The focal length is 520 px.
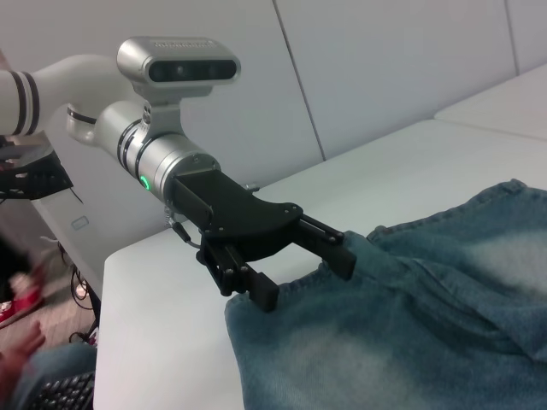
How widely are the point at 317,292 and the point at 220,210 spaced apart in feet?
0.538

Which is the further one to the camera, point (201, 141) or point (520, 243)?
point (201, 141)

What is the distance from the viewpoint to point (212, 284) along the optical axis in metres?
0.608

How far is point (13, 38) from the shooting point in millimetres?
708

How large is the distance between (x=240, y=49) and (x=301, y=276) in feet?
1.326

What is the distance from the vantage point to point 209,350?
0.484m

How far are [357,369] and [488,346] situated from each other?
0.093 meters

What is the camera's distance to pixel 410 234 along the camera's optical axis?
1.730 feet

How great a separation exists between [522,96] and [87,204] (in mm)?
705

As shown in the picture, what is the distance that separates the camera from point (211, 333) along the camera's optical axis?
1.671 feet

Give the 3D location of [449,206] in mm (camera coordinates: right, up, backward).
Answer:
(190, 0, -578)

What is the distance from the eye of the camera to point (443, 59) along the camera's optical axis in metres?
0.877

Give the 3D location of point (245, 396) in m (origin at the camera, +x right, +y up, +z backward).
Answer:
(-0.025, -0.145, -0.395)

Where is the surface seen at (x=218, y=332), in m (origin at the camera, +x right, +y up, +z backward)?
(-0.059, -0.124, -0.507)

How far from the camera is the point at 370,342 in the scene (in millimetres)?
407

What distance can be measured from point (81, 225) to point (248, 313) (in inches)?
20.56

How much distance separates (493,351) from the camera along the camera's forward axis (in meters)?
0.350

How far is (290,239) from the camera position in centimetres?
38.6

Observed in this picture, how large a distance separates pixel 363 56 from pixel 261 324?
0.526 meters

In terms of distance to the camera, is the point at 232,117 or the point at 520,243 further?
the point at 232,117

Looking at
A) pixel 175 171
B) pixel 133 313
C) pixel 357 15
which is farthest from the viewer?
pixel 357 15

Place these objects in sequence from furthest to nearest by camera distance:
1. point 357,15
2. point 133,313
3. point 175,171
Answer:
1. point 357,15
2. point 133,313
3. point 175,171

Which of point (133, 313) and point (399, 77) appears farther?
point (399, 77)
